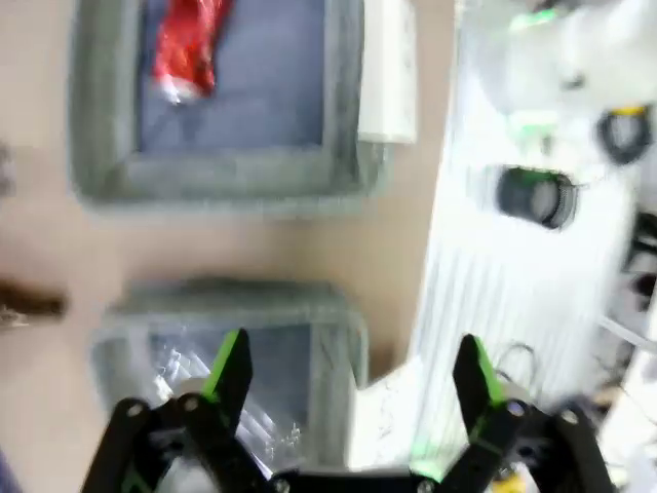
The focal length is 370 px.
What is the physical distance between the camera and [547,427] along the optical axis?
0.087 metres

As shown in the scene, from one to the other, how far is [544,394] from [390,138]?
0.671 meters

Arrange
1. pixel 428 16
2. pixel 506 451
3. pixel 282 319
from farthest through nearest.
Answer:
pixel 428 16
pixel 282 319
pixel 506 451

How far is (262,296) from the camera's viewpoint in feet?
0.975

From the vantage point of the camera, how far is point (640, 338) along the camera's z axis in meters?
0.522

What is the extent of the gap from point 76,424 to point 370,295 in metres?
0.405

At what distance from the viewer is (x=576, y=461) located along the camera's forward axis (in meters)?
0.069

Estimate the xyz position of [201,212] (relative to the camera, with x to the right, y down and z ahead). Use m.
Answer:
(-0.081, -0.025, 0.227)

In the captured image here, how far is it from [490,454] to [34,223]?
415 millimetres

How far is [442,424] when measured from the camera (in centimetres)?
61.0

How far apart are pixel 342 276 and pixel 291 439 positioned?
8.17 inches

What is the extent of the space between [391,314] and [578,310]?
1.531 ft

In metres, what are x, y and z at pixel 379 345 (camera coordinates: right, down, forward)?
(0.054, 0.099, 0.385)

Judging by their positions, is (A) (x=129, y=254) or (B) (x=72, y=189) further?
(A) (x=129, y=254)

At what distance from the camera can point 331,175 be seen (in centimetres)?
31.2

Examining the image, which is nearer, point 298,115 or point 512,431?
point 512,431

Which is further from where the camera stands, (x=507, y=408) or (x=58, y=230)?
(x=58, y=230)

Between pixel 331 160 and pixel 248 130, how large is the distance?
2.98 inches

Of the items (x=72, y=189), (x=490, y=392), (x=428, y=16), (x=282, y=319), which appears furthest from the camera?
(x=428, y=16)

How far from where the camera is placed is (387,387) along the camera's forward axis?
0.327 m

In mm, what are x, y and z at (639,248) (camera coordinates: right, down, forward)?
(655, -8, 590)

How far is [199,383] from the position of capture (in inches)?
4.27

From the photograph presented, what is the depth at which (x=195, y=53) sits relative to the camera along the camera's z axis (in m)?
0.247
